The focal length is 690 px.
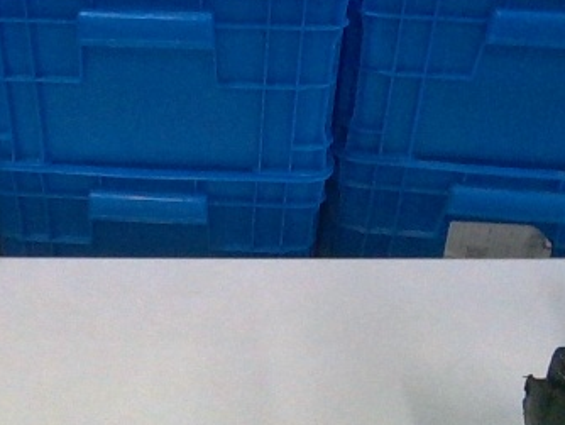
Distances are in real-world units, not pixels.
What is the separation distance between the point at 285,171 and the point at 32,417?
292 millimetres

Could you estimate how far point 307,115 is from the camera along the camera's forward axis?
0.572 m

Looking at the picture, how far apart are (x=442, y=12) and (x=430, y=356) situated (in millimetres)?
273

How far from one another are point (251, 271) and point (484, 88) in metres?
0.252

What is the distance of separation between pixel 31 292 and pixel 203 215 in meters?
0.160

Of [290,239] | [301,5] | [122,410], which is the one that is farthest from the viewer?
[290,239]

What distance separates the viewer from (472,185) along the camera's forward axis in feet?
2.102

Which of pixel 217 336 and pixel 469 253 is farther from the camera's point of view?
pixel 469 253

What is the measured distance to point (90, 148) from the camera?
574 millimetres

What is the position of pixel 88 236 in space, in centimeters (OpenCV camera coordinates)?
(-17.9, 2.2, 61.5)

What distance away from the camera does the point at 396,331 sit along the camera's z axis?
51.0cm

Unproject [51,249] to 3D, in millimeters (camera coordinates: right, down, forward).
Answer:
(-217, 35, 622)

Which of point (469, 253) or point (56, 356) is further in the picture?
point (469, 253)

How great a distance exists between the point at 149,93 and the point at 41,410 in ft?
0.859

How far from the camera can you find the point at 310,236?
63.3 cm

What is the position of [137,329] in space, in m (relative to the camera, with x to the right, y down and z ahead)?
(-0.105, 0.085, 0.489)

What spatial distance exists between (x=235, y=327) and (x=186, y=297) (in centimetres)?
5.0

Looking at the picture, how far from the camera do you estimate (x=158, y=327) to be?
0.492 m

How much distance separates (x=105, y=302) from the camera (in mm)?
510

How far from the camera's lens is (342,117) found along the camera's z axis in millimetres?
632

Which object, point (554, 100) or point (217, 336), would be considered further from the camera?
point (554, 100)

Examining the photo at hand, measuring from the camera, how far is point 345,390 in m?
0.453

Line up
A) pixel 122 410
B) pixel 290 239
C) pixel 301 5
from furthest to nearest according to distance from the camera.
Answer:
pixel 290 239 > pixel 301 5 > pixel 122 410
